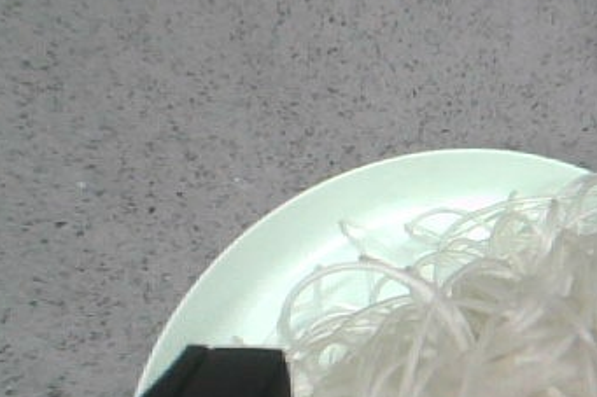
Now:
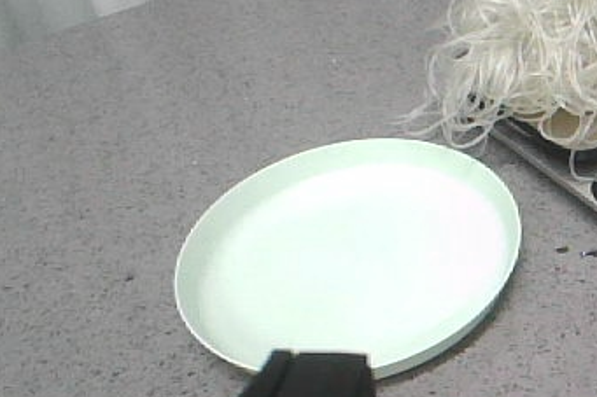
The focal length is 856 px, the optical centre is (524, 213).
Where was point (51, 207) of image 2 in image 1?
out of view
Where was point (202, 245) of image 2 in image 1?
hidden
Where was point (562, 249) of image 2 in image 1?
out of view
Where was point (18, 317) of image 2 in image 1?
out of view
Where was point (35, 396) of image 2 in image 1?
out of view
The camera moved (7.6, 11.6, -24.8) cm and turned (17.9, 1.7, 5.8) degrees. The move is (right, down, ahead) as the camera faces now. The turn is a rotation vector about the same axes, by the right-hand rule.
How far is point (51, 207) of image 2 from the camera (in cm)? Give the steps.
Same point in image 1: out of view, so can't triangulate
Depth ≈ 53.4 cm
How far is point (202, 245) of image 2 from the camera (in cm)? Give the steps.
Same point in image 1: hidden, so can't triangulate
Depth ≈ 47.2 cm
